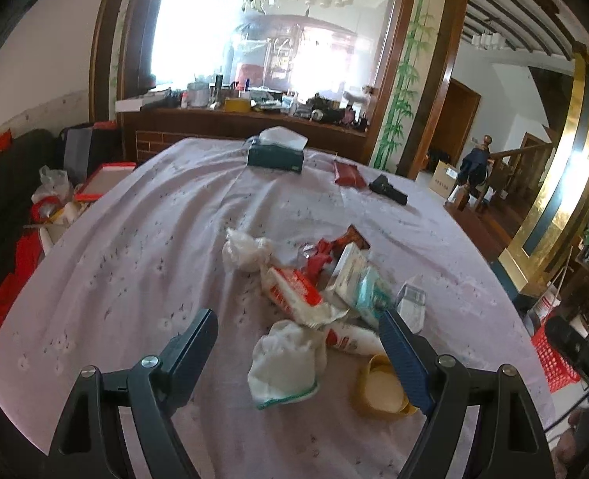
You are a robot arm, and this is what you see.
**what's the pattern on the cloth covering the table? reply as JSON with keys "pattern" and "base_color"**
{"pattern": "small scattered floral print", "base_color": "pale lilac-grey"}

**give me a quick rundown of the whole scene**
A large table with a pale printed cloth fills most of the view, with a loose pile of wrappers, crumpled white items and a yellow roll-like object near the middle. Two black gripper fingers reach in from the bottom. Behind the table there's a cluttered counter under a bright window, with wooden stairs and a person off to the right.

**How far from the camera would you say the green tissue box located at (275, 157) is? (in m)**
0.592

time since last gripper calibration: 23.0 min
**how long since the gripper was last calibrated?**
23.0 min

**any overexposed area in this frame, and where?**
yes, the window at the back

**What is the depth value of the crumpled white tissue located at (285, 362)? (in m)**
0.188

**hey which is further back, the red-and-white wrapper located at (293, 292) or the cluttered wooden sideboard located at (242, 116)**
cluttered wooden sideboard

